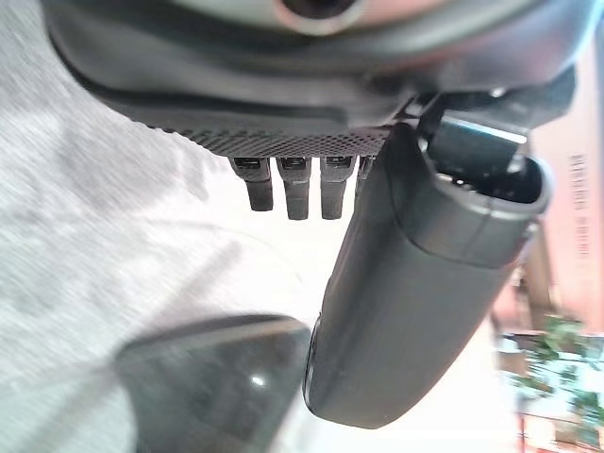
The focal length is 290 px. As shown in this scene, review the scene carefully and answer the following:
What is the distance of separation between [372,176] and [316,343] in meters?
0.051

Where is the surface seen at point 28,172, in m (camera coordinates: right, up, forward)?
(-0.152, 0.035, 0.151)

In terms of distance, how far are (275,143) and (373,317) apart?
0.061m

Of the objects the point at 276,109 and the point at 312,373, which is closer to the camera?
the point at 276,109

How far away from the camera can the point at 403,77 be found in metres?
0.046

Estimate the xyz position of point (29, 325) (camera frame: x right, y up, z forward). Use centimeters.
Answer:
(-14.7, -4.5, 14.6)

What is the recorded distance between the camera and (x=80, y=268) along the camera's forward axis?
0.165 meters

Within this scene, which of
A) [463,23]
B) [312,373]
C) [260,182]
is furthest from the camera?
[260,182]

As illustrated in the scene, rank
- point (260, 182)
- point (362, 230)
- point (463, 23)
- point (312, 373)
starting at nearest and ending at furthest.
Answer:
1. point (463, 23)
2. point (362, 230)
3. point (312, 373)
4. point (260, 182)

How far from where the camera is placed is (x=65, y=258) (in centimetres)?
16.0

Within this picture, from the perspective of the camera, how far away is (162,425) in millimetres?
184

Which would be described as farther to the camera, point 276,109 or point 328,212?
point 328,212

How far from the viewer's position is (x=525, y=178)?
53 millimetres

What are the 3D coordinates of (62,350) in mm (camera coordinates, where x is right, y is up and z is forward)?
(-137, -61, 154)

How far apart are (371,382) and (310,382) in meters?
0.023

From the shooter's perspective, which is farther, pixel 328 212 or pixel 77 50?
pixel 328 212

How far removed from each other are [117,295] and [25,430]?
0.074m

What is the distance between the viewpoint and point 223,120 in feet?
0.204

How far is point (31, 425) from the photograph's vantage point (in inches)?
5.37

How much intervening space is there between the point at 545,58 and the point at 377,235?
0.037m

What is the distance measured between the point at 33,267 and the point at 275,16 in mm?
187

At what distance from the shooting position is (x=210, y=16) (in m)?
0.040

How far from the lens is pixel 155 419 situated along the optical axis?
181 mm
